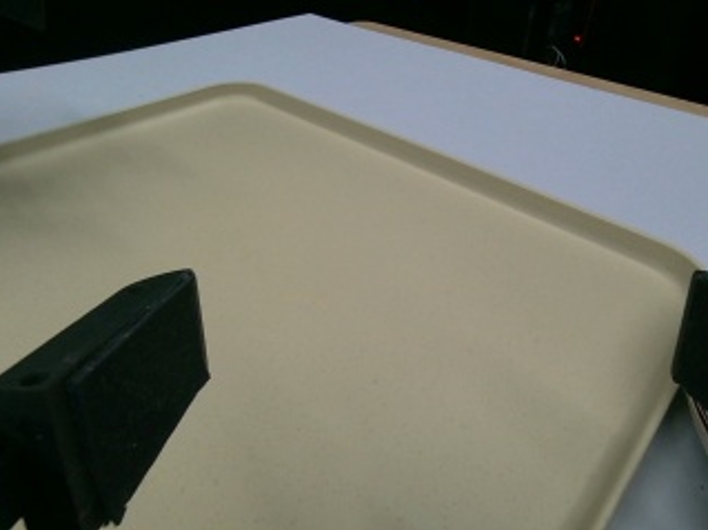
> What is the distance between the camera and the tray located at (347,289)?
221mm
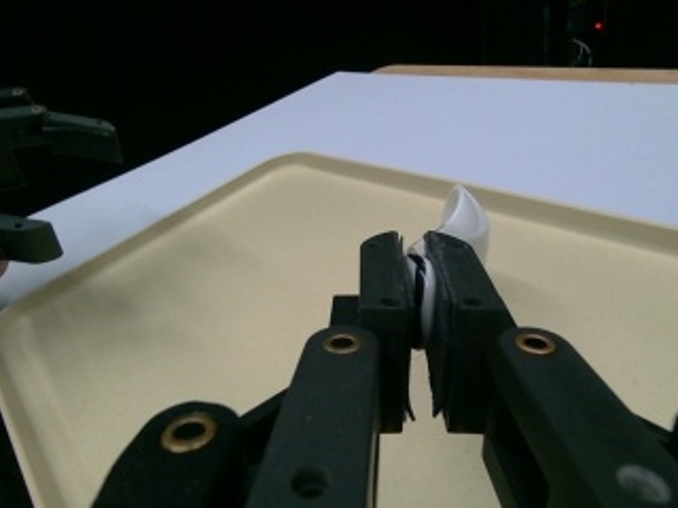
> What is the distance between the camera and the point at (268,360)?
228mm
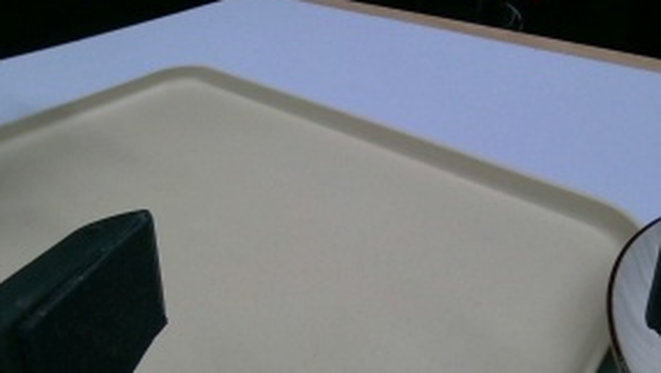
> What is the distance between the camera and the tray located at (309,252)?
240mm
